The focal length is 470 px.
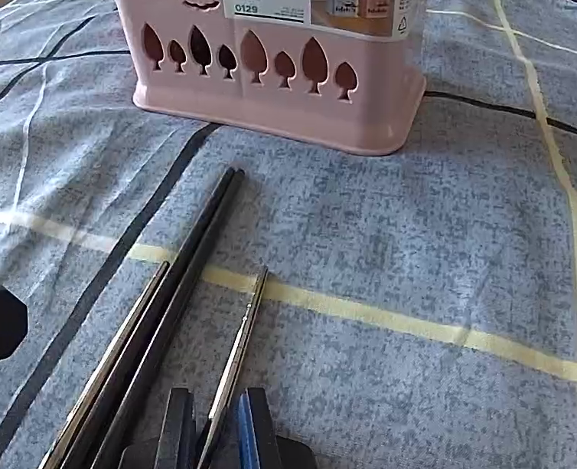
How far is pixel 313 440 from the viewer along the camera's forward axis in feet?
0.38

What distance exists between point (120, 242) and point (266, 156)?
0.07 metres

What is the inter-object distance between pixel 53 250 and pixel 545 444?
0.18 metres

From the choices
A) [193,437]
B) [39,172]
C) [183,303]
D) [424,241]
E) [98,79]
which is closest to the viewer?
[193,437]

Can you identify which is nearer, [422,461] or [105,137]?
[422,461]

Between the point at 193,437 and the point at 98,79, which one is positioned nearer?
the point at 193,437

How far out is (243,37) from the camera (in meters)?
0.19

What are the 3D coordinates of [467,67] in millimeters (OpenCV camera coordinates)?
(115, -106, 269)

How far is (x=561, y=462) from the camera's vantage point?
107 millimetres

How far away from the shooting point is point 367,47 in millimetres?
174

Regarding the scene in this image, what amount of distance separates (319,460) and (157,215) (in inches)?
4.28

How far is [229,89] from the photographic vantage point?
0.708 feet

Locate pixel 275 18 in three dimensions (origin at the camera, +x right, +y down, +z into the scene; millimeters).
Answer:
(-2, -89, 180)

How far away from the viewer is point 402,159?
20.0 cm

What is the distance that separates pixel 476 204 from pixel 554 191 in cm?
4.5

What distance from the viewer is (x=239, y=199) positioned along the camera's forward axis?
0.18 m

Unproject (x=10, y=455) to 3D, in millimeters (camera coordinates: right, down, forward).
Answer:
(-80, 64, 108)

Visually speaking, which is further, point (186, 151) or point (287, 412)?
point (186, 151)

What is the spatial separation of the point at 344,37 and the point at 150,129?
10.3cm

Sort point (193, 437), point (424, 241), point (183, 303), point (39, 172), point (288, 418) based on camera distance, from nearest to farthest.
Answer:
point (193, 437) < point (288, 418) < point (183, 303) < point (424, 241) < point (39, 172)

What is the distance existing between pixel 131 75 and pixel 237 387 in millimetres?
211

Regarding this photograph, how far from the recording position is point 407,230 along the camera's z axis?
171mm

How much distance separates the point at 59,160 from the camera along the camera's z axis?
0.21m
